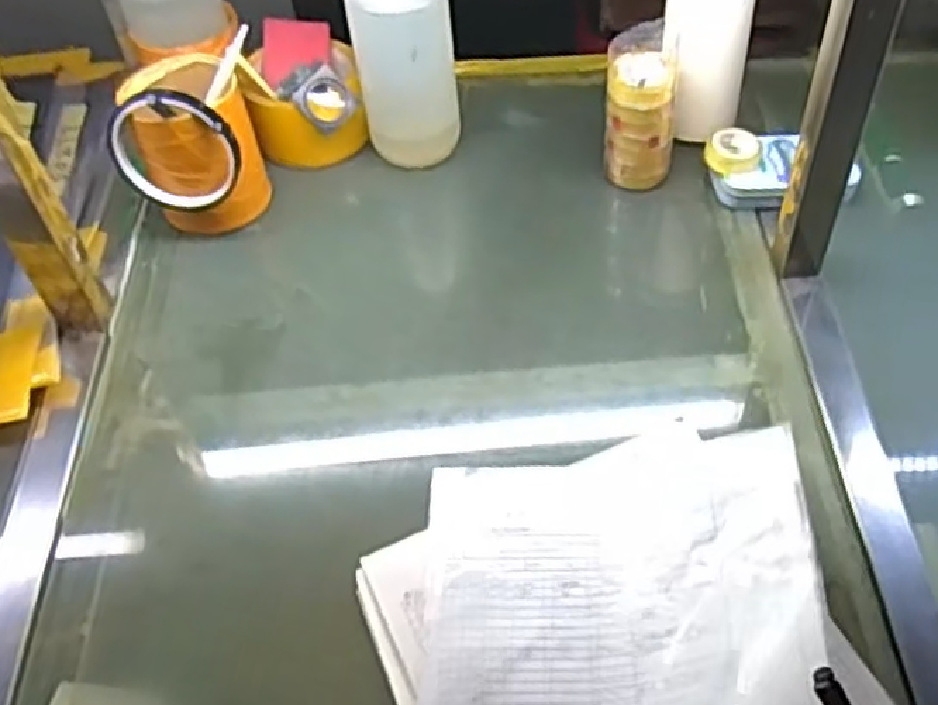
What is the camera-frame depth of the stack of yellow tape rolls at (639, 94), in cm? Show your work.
Edges: (642, 22), (638, 192)
Physical span across the view: about 13.0 cm
Span in the image = sqrt((642 - 638)^2 + (192 - 22)^2) = 170 px
Focal length: about 940 px
Depth = focal length * physical span / span in the image = 940 * 13.0 / 170 = 71.9 cm
